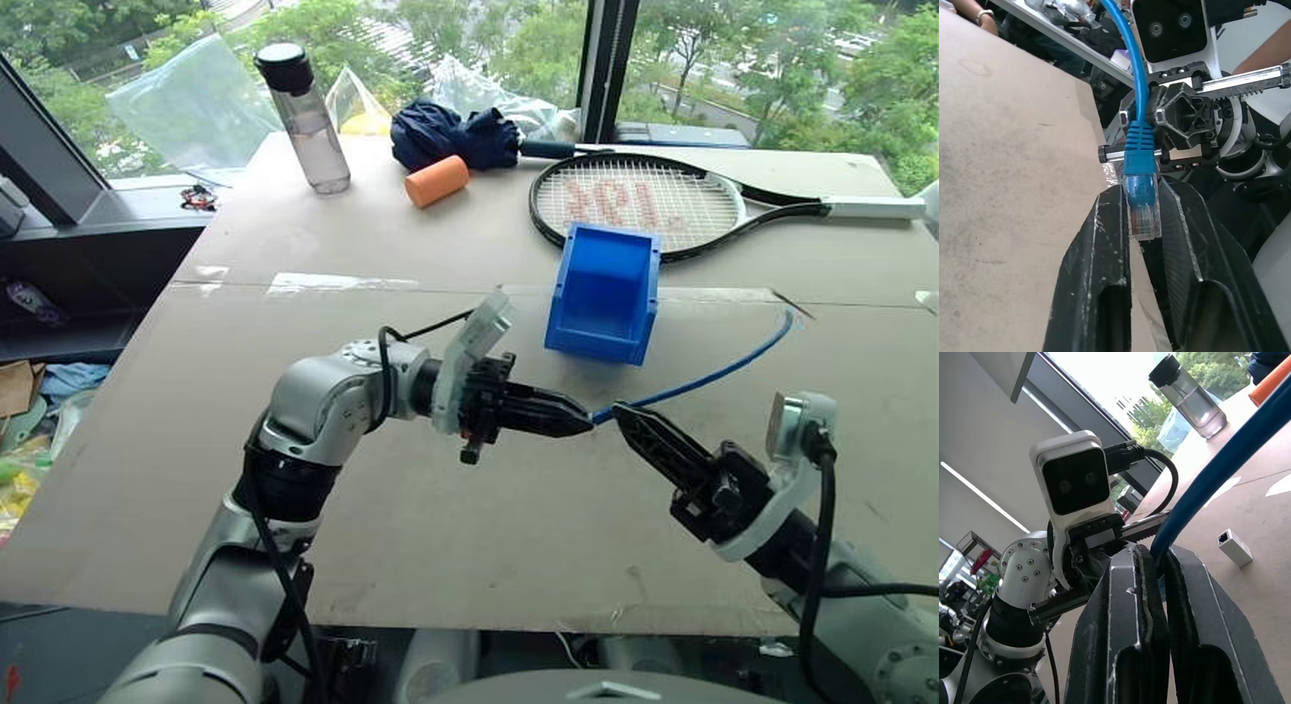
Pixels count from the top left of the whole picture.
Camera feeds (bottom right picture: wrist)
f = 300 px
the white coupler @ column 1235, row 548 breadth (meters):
0.020
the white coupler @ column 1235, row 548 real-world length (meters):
0.040
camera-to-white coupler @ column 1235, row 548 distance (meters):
0.295
